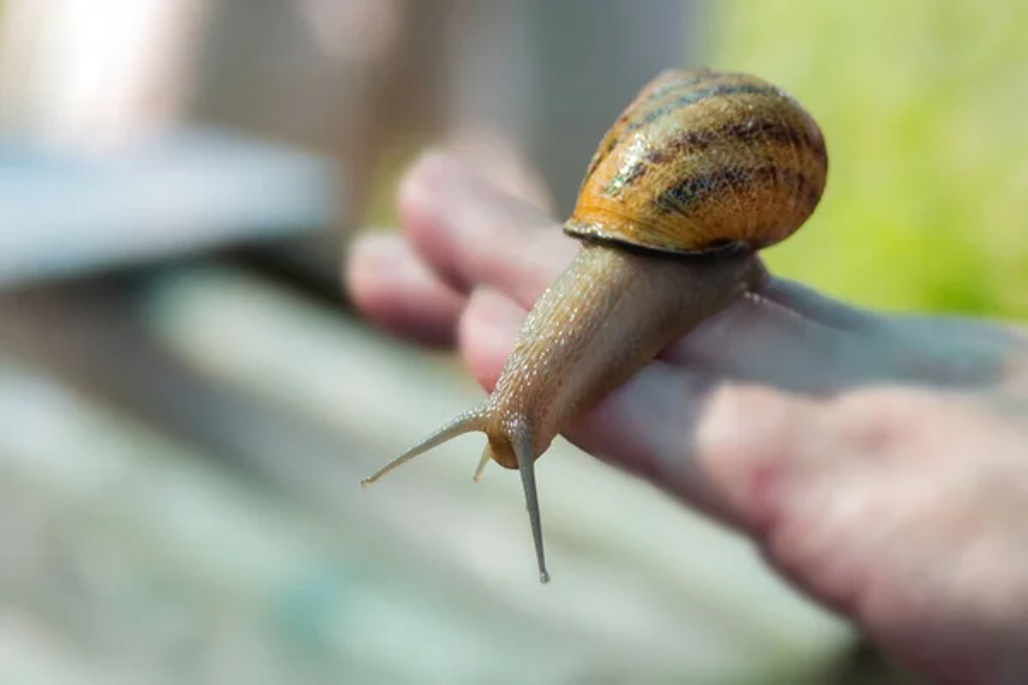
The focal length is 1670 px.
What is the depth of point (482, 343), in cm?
21.1
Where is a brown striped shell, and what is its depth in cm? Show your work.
Pixel: (705, 166)
Opposite edges: (578, 201), (821, 139)
Size in pixels = √((821 - 578)² + (201 - 139)²) = 251 px
Actual size ≈ 3.1 cm
Depth = focal length · actual size / size in pixels = 1670 · 3.1 / 251 = 20.6 cm
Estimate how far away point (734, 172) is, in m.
0.205
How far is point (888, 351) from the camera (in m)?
0.214
